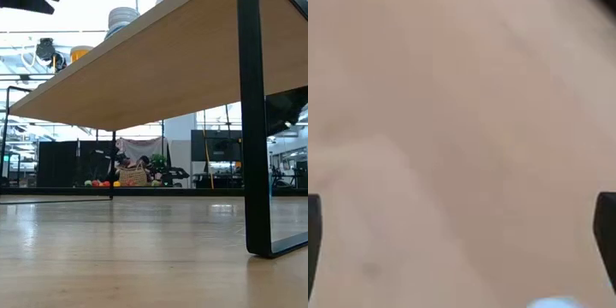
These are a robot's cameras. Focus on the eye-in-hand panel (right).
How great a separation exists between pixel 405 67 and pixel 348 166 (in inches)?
2.60

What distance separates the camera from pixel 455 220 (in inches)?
8.68

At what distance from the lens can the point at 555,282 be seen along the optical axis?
21.3cm

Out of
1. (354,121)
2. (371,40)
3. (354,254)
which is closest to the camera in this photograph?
(354,254)

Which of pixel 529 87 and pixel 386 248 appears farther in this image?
pixel 529 87

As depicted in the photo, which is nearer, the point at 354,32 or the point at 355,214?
the point at 355,214

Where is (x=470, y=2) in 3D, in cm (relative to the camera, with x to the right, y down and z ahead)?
(0.4, -9.2, 28.5)

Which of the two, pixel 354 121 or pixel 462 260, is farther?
pixel 354 121

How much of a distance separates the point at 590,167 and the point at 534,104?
43 millimetres

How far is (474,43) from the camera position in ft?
0.88

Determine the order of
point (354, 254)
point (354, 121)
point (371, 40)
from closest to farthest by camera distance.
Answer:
point (354, 254), point (354, 121), point (371, 40)

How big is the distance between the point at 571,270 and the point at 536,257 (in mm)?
16

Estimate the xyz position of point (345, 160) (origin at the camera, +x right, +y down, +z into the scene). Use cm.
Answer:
(-5.8, 0.3, 23.0)

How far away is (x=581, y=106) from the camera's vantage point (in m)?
0.26

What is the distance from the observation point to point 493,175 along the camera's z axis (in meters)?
0.23

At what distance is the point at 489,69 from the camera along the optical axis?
261 mm

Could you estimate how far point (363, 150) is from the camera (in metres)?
0.23

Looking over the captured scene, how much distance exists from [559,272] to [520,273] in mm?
18

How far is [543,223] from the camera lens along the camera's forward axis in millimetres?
224

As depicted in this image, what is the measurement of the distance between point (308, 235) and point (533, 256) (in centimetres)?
14.1

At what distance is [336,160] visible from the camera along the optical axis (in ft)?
0.75

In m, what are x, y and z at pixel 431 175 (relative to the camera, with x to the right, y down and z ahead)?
(-0.015, 0.010, 0.229)

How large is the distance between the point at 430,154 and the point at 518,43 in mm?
88
